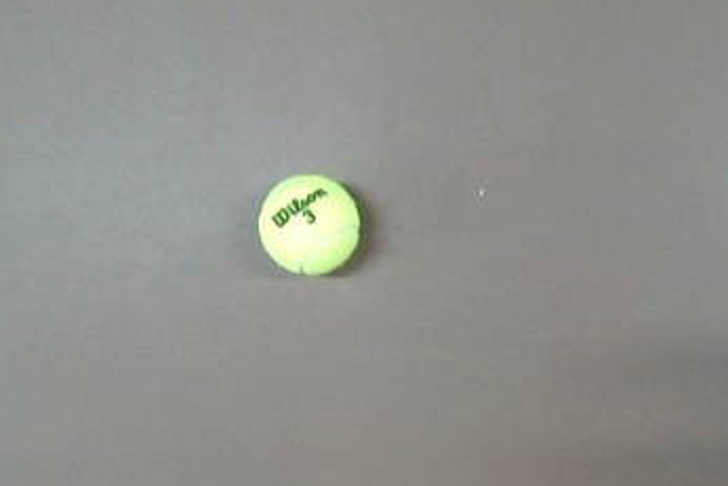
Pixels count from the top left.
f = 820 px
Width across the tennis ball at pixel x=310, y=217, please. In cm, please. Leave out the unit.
6.6
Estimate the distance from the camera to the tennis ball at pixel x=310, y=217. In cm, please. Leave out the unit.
54.0
